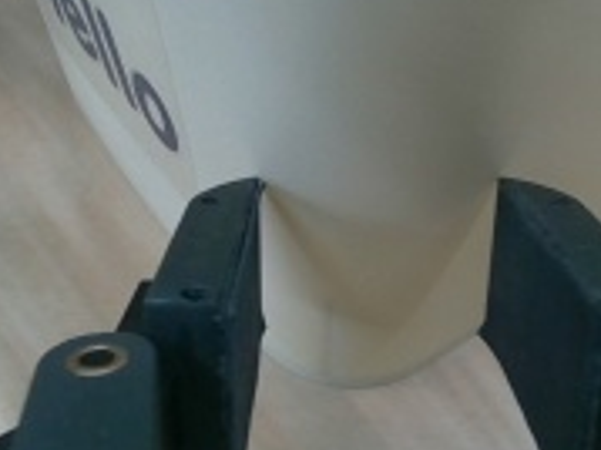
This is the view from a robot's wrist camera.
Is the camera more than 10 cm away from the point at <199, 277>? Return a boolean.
False

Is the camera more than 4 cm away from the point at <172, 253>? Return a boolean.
True

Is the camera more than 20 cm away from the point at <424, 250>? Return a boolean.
False

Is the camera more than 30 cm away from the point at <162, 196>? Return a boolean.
False

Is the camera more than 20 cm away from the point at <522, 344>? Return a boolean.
False

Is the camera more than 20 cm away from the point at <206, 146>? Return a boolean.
False

